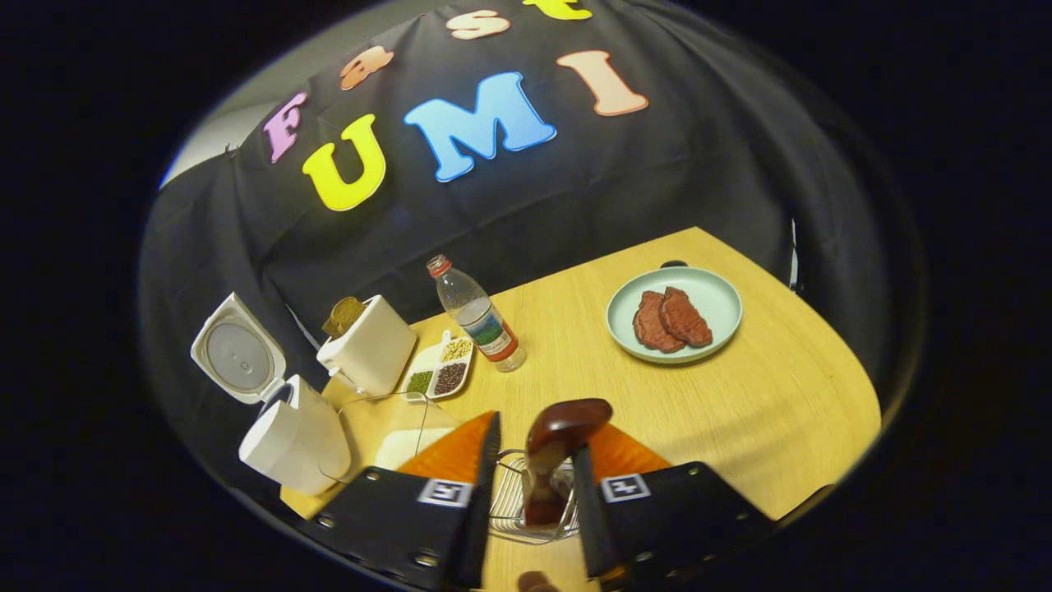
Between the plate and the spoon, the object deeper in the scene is the plate.
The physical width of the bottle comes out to 0.057 m.
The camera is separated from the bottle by 0.351 m.
